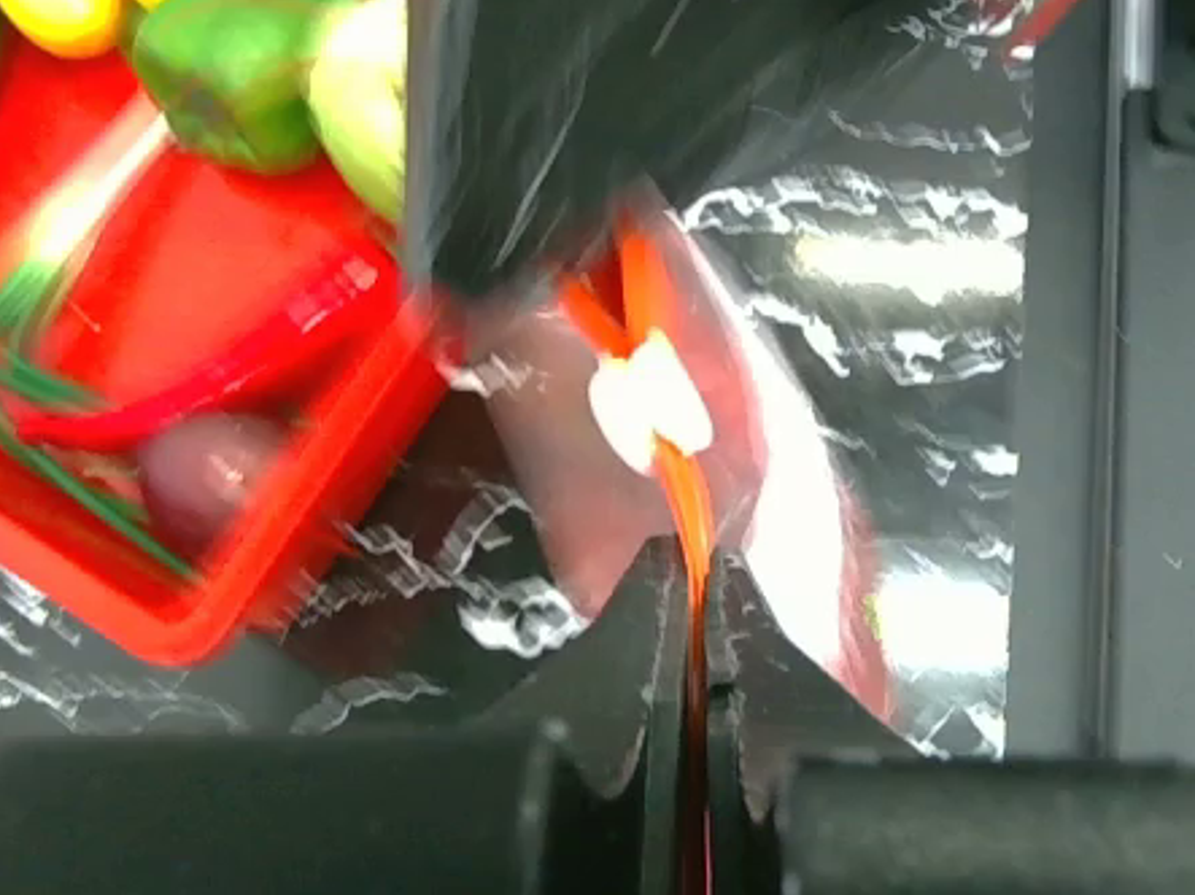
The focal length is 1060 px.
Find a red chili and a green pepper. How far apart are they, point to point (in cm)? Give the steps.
Red chili: pixel (352, 295), depth ≈ 41.1 cm
Green pepper: pixel (219, 52), depth ≈ 39.8 cm
Difference across the image ≈ 10.3 cm
Depth difference = 41.1 - 39.8 = 1.3 cm
Distance = sqrt(difference across the image^2 + depth difference^2) = sqrt(10.3^2 + 1.3^2) = 10.4 cm
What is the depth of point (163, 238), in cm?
46.2
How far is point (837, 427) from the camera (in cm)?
42.2
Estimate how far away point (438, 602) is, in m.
0.412
